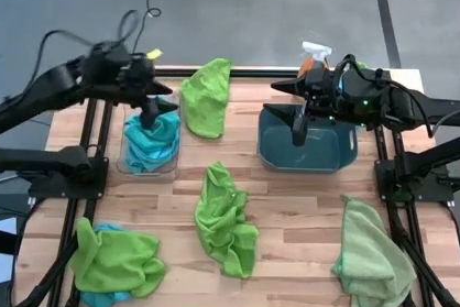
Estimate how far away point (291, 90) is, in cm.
73.8
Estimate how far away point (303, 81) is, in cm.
70.7
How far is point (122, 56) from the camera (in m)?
0.686
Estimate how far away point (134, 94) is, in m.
0.761
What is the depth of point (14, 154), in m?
0.790
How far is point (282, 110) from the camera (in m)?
0.683
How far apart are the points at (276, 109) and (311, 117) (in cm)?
7.2
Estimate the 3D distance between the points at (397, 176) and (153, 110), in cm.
64.1
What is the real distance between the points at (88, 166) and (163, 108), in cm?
29.5
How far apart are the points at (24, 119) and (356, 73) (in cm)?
62.3
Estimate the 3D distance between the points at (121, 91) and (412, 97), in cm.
57.2
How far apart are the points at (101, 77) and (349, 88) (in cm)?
46.5
